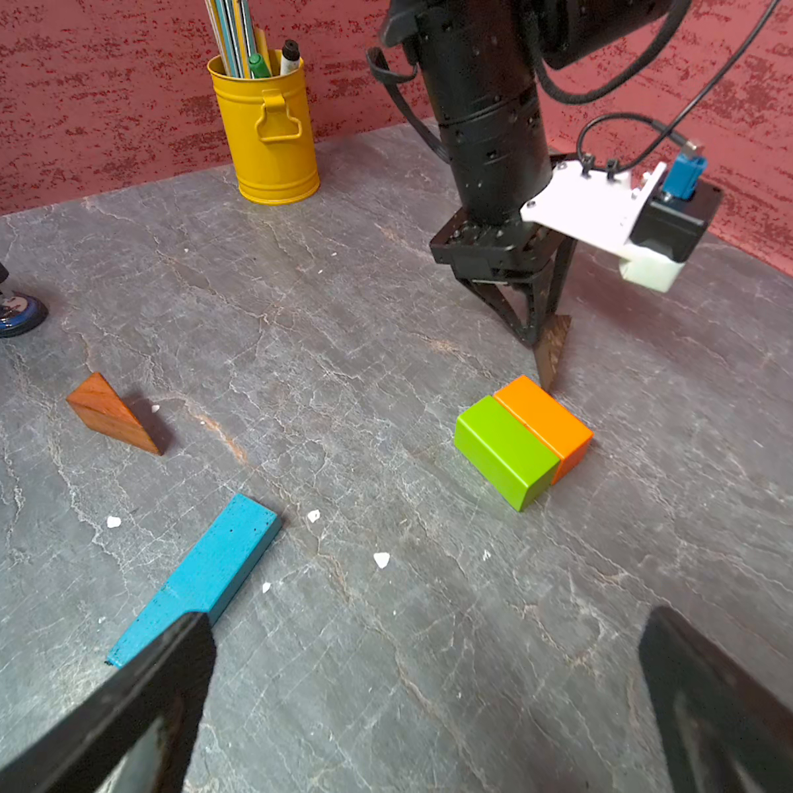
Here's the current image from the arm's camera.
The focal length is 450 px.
[request] Within 30 mm, is the end effector aimed at the green block at (x=501, y=447)? Reply YES or NO.
[reply] NO
[request] How far ahead of the fingertips is the orange block at (x=567, y=436), measured along the gripper's pointing direction?
[reply] around 170 mm
[request] How far in the gripper's pointing direction does the green block at (x=501, y=447) lie beyond the fingertips?
[reply] around 162 mm
[request] Do we move right or left to line up with the orange block at (x=567, y=436)?
[reply] right
